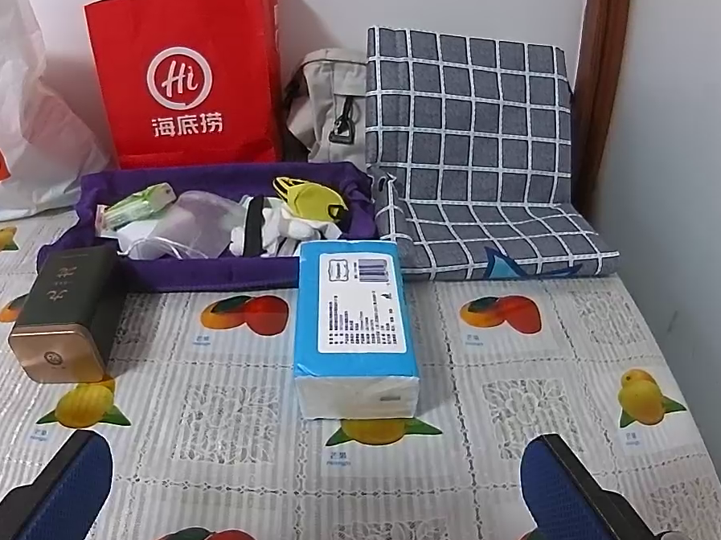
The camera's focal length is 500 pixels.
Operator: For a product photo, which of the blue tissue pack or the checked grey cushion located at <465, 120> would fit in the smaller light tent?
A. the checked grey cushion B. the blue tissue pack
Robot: B
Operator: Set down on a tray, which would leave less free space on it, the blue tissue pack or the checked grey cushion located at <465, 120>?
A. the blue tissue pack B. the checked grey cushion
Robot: B
